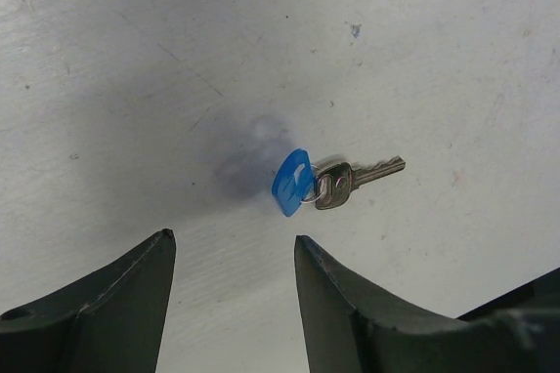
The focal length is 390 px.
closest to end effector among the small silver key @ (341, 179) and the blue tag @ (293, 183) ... the blue tag
